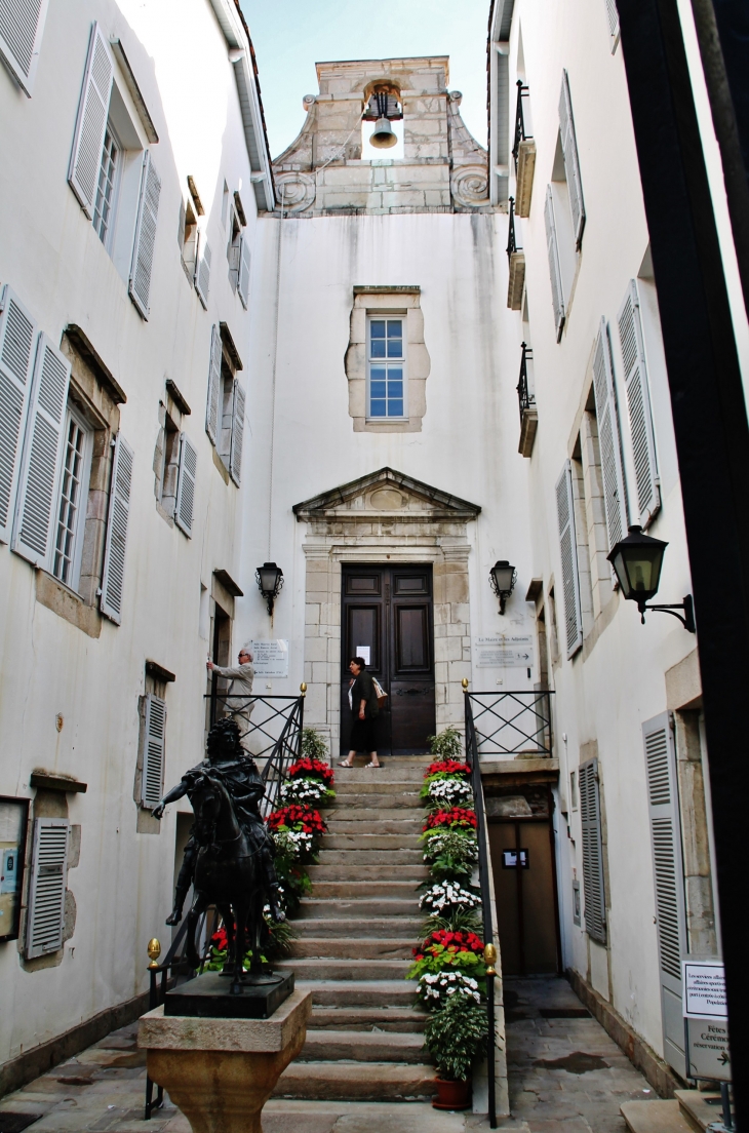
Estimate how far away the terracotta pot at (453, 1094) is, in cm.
566.0
